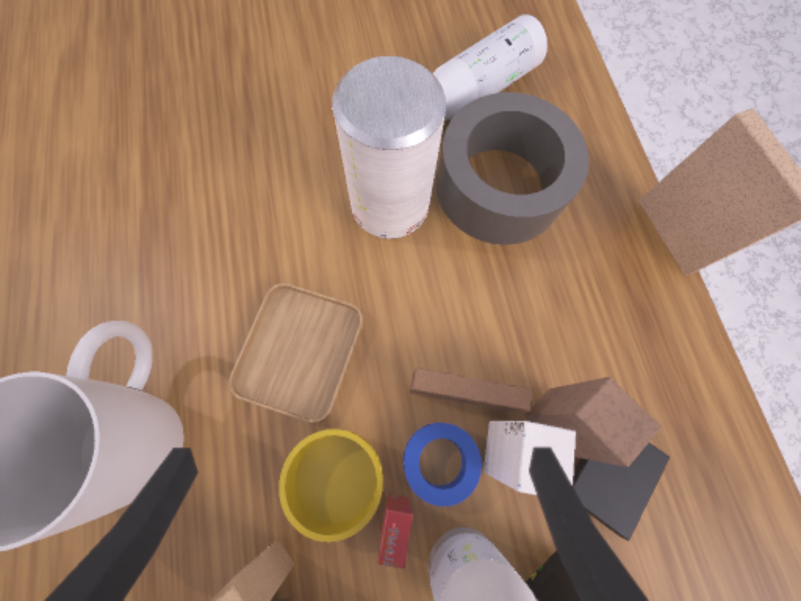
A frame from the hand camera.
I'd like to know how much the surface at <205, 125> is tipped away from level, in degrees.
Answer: 0
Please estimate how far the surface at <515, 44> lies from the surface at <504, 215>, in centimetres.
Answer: 16.8
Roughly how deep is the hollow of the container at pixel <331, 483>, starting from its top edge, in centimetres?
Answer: 2.5
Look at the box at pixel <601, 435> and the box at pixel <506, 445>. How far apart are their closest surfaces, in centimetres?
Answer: 0.5
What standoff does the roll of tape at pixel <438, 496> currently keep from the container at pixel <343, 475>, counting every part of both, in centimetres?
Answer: 1.5
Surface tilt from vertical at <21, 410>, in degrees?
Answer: 1
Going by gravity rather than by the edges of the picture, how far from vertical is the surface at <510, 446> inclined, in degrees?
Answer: 0
